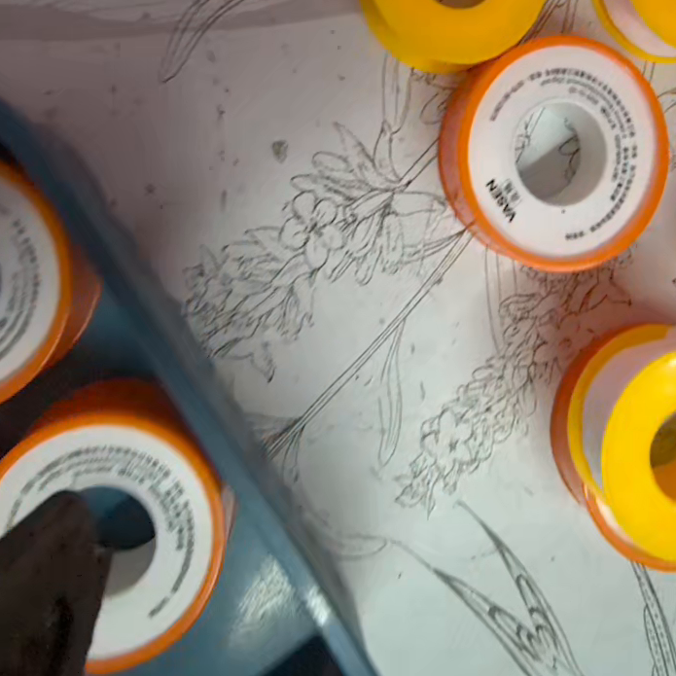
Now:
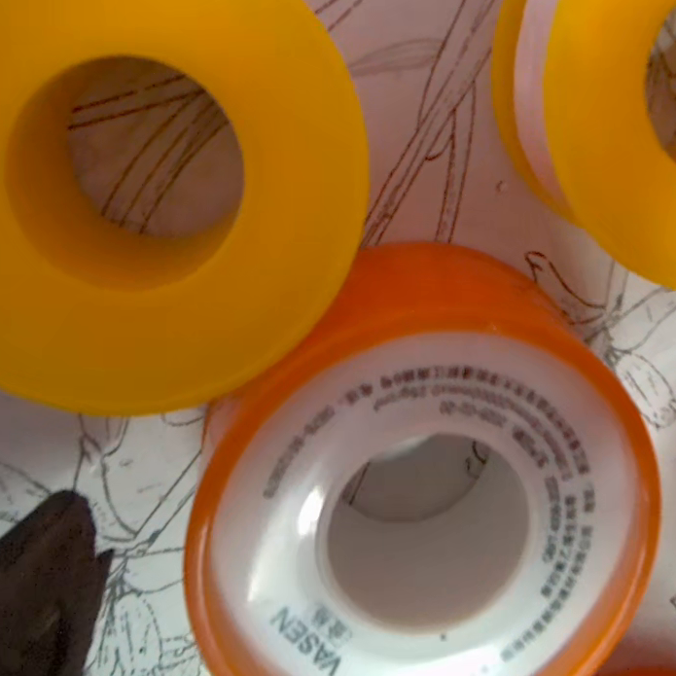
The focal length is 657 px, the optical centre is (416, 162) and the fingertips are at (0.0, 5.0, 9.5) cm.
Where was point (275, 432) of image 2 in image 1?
[498, 88]
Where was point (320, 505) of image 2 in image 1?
[513, 131]
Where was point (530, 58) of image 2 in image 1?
out of view
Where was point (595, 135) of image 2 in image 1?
out of view
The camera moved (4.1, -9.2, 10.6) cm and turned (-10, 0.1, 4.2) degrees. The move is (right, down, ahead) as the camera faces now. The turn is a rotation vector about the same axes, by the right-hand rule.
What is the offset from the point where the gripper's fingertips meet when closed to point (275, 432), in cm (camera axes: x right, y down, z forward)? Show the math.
Match in image 1: (498, 88)
Lens distortion: small
Without the rotation = (498, 88) rotated by (10, -0.1, -4.2) degrees = (490, -38)
Parallax in y = -38 − 432 = -470 px
Pixels from centre = -38 − 162 = -200 px
Depth = (focal length × move down − pixels from centre × move ahead) / parallax = (657 × (-9.2) − (-200) × 10.6) / (-470) = (-6044.4 − (-2120)) / (-470) = -3924.4 / (-470) = 8.3 cm
Right of the camera ≈ -1.8 cm
Down from the camera ≈ 3.2 cm
From the fingertips = (right, down, depth) − fingertips = (-1.8, 3.2, 8.3) − (0.0, 5.0, 9.5) = (-1.8, -1.8, -1.2) cm
Between the fingers? no
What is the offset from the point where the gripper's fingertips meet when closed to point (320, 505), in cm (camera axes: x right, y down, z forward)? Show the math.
Match in image 1: (513, 131)
Lens distortion: small
Without the rotation = (513, 131) rotated by (10, -0.1, -4.2) degrees = (507, 7)
Parallax in y = 7 − 505 = -498 px
Pixels from centre = 7 − 162 = -155 px
Depth = (focal length × move down − pixels from centre × move ahead) / parallax = (657 × (-9.2) − (-155) × 10.6) / (-498) = (-6044.4 − (-1643)) / (-498) = -4401.4 / (-498) = 8.8 cm
Right of the camera ≈ -1.3 cm
Down from the camera ≈ 4.3 cm
From the fingertips = (right, down, depth) − fingertips = (-1.3, 4.3, 8.8) − (0.0, 5.0, 9.5) = (-1.3, -0.7, -0.7) cm
Between the fingers? yes
